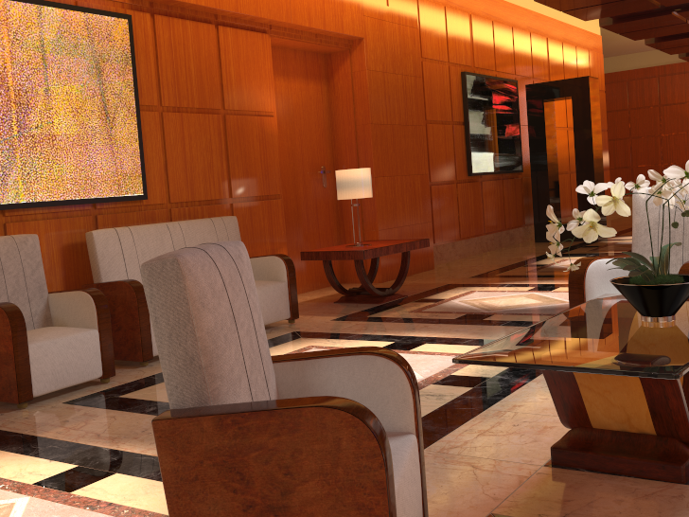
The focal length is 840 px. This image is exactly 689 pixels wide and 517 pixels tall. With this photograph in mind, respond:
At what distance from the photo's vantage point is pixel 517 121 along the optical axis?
13.4 meters

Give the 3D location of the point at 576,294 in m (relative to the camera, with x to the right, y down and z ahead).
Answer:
(1.28, 0.19, 4.73)

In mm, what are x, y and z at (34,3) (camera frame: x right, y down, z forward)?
(-2158, -1778, 5690)

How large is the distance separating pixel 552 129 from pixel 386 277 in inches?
211

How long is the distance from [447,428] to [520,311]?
322 centimetres

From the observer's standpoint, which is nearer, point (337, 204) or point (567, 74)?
point (337, 204)

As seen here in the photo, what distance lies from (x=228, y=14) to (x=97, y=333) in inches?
142

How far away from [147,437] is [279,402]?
211cm

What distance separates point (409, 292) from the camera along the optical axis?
855cm

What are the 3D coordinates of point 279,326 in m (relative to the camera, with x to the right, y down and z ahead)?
(-0.54, 0.56, 6.95)

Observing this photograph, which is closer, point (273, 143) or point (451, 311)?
point (451, 311)

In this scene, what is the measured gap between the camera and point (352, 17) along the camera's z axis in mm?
9076

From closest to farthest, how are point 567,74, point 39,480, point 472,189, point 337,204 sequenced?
point 39,480 → point 337,204 → point 472,189 → point 567,74

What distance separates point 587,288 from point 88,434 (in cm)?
275

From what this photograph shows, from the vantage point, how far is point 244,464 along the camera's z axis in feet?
6.50

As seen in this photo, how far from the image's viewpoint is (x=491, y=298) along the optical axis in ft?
25.2

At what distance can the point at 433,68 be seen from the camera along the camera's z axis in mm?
11046

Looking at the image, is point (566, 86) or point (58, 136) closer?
point (58, 136)

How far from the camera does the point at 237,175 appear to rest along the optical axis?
7.61m

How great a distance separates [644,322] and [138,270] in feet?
12.6

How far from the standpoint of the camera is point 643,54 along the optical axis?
23465 millimetres

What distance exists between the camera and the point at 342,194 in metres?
7.89

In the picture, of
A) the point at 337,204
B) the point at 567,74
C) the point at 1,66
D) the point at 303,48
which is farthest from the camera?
the point at 567,74
